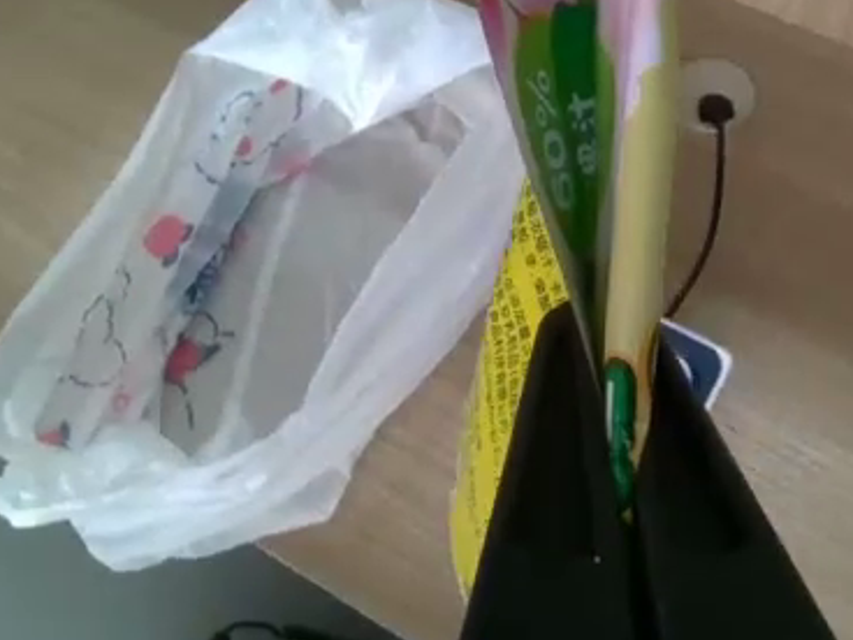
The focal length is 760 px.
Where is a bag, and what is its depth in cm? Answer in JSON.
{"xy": [230, 321], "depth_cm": 48.5}
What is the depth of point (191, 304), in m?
0.485
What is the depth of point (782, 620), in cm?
7.3
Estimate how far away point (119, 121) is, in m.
0.519
